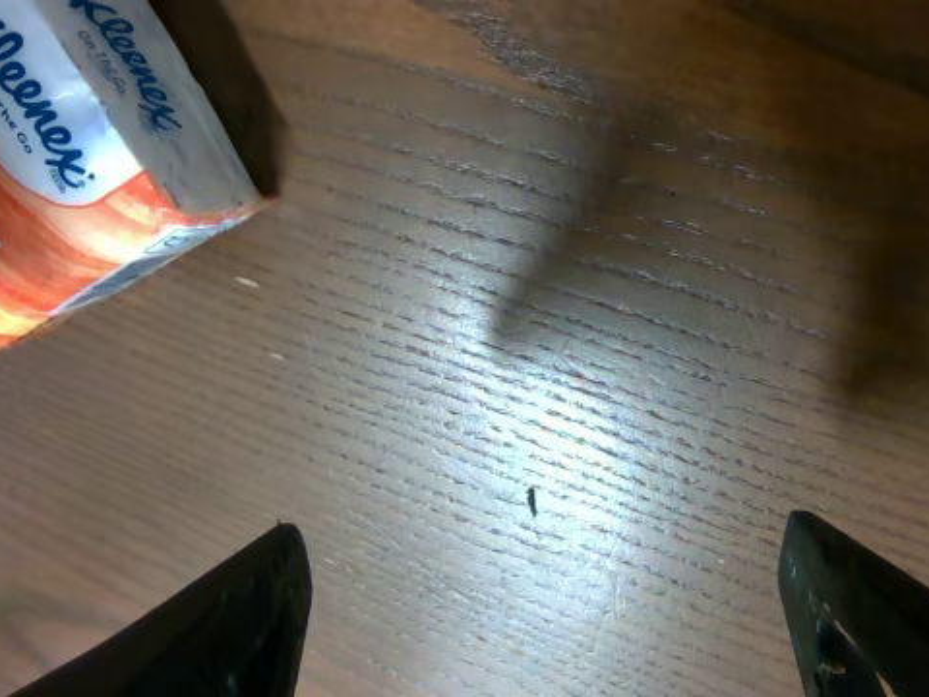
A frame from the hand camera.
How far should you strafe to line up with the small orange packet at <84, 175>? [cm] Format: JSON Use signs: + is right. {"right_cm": -7.3}
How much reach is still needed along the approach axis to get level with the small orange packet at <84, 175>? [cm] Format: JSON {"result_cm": 3.2}
